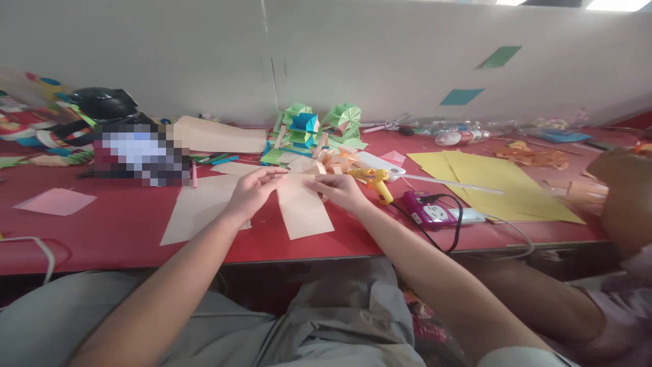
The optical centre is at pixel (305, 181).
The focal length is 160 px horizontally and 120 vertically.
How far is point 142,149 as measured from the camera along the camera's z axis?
33.2 cm

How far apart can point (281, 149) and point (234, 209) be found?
32.2 centimetres

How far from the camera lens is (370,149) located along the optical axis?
536mm

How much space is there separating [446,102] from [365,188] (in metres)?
0.555

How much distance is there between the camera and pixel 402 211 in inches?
13.24

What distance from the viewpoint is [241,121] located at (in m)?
0.621

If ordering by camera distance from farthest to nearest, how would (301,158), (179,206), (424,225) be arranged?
(301,158), (179,206), (424,225)

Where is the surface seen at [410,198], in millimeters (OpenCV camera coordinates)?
(225, 48, 344)

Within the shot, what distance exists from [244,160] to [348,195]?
34.0 cm

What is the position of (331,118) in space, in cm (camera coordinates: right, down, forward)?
(8.5, -28.4, 54.0)

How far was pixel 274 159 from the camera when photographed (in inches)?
18.16

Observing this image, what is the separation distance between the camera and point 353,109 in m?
0.509

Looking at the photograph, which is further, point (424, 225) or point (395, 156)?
point (395, 156)

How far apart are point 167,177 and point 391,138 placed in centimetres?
71.9

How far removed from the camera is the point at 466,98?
56.4cm

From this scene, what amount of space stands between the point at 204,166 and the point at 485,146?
0.944 metres

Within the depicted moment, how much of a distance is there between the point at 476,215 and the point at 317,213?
0.326m

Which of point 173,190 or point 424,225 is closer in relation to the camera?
point 424,225

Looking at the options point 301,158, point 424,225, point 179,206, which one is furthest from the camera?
point 301,158

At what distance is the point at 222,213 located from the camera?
0.241 meters

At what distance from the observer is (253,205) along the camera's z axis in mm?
248

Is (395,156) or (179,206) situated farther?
(395,156)

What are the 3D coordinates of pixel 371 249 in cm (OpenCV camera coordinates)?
(11.6, 16.1, 28.5)
